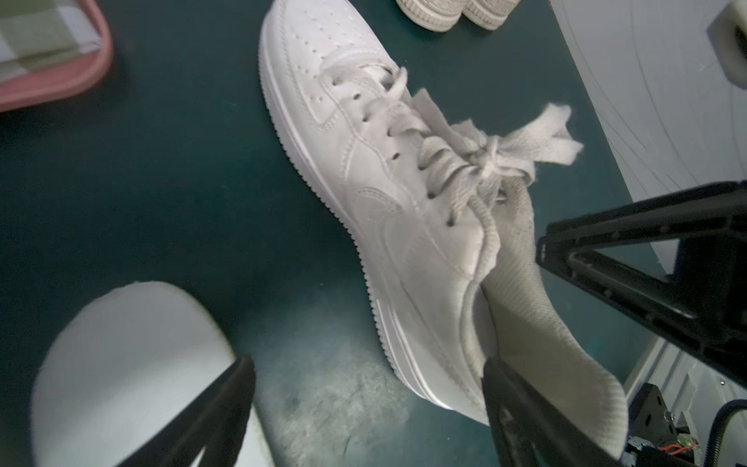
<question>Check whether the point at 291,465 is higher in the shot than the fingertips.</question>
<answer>no</answer>
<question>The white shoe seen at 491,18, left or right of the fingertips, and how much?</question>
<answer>4.9 in right</answer>
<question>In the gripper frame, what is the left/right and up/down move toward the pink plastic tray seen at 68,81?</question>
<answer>5.9 in left, 3.6 in up</answer>
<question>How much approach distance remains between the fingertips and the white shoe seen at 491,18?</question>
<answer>10.7 in</answer>
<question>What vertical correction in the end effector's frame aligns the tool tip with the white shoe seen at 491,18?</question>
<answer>5.8 in up</answer>
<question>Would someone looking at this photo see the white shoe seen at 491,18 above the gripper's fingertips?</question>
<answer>yes</answer>
